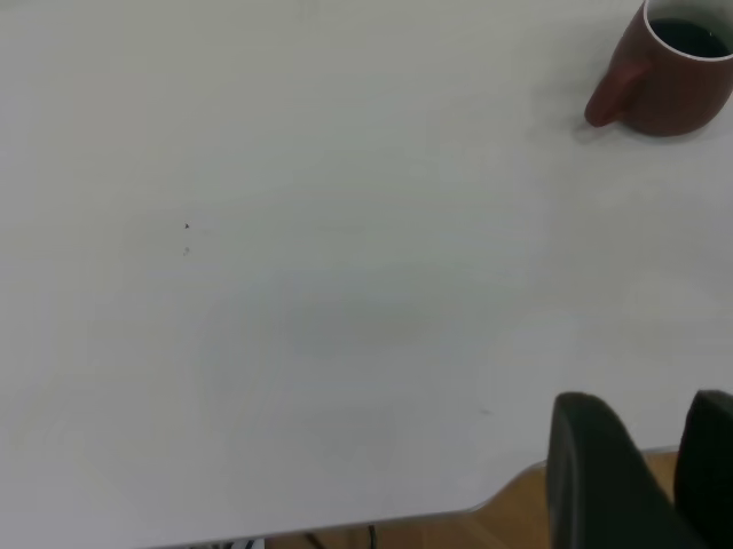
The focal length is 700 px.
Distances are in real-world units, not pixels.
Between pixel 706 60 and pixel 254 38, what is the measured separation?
37.1cm

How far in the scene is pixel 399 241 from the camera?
0.540 m

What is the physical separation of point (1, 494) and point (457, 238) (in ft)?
1.184

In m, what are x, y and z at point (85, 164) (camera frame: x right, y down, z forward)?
(-0.235, -0.097, 0.576)

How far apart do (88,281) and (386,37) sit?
1.083 feet

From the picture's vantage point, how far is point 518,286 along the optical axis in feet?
1.709

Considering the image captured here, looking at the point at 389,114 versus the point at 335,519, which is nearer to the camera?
the point at 335,519

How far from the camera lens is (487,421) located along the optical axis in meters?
0.477

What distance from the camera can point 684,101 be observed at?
53.3 centimetres

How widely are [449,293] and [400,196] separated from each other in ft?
0.305

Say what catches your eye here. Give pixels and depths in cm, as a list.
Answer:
- cup (670, 69): 50.9 cm

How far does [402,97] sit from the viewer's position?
0.601 metres

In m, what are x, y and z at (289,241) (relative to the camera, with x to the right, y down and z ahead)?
(-0.066, -0.032, 0.541)

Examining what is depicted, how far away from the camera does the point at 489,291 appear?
520 mm

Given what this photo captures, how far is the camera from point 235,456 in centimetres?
47.0

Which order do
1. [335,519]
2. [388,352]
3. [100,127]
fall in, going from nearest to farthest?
1. [335,519]
2. [388,352]
3. [100,127]

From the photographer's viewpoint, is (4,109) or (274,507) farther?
(4,109)

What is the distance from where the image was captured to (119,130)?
59.0cm
